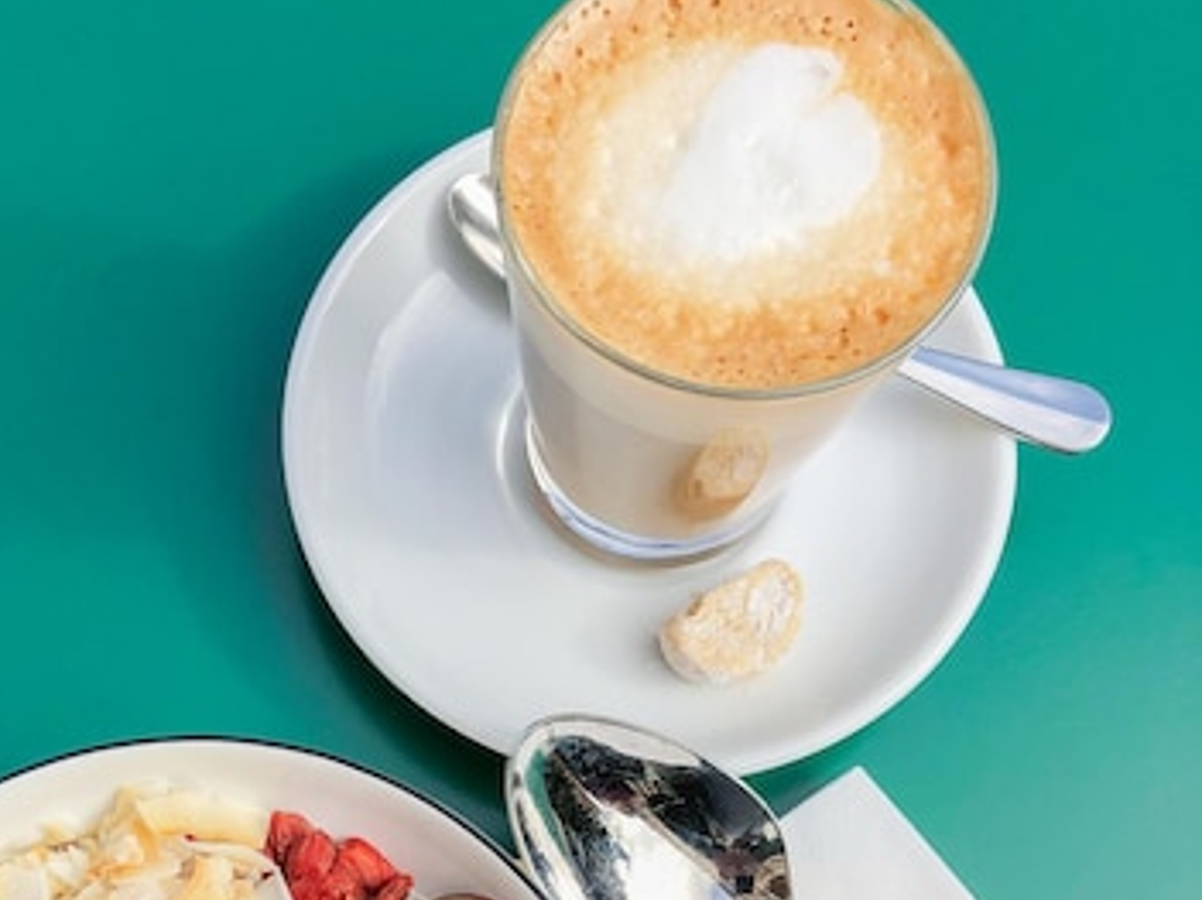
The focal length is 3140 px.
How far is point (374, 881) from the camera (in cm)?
57.0
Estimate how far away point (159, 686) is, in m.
0.62
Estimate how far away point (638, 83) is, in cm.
52.9
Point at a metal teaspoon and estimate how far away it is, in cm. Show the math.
Position in the image: (936, 371)
Opposite edges: (450, 207), (1107, 432)
Span in pixels = sqrt((1107 - 450)^2 + (432 - 207)^2) = 694 px
Real span ≈ 13.2 cm
Depth = focal length * real span / span in pixels = 3140 * 13.2 / 694 = 59.7 cm
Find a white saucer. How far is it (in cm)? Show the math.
Position in the image: (553, 600)
Opposite edges: (285, 422), (957, 627)
Span in pixels = sqrt((957 - 285)^2 + (627 - 422)^2) = 703 px
Real span ≈ 13.4 cm
Depth = focal length * real span / span in pixels = 3140 * 13.4 / 703 = 59.9 cm
